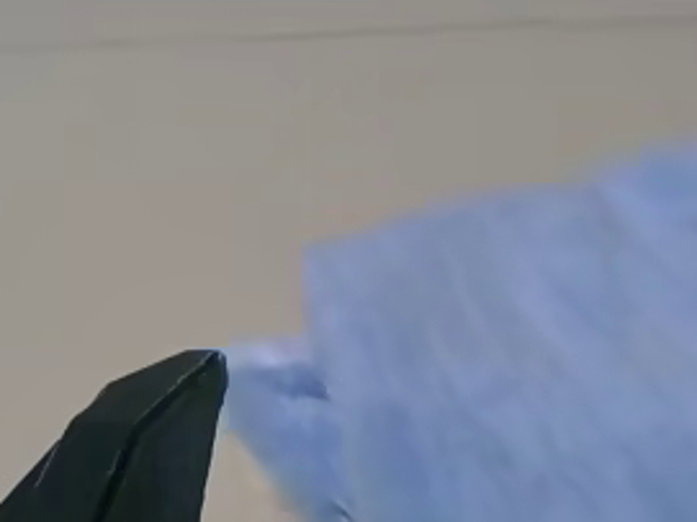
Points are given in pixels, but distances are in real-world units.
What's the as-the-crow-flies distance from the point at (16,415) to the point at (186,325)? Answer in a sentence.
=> The point at (16,415) and the point at (186,325) are 2.0 inches apart.
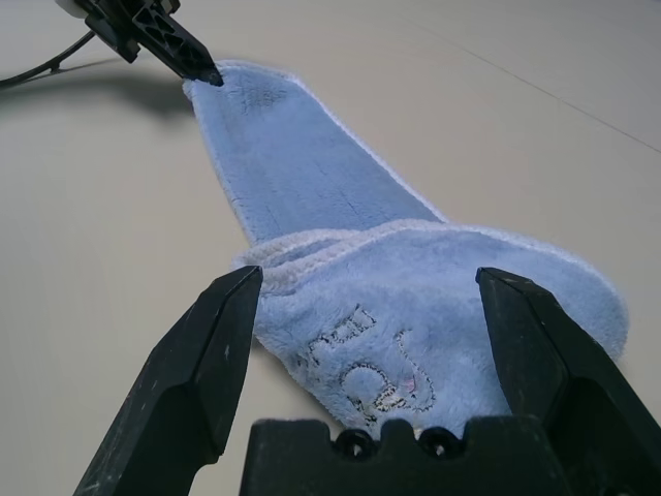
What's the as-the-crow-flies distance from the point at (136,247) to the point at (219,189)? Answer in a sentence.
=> The point at (136,247) and the point at (219,189) are 2.7 inches apart.
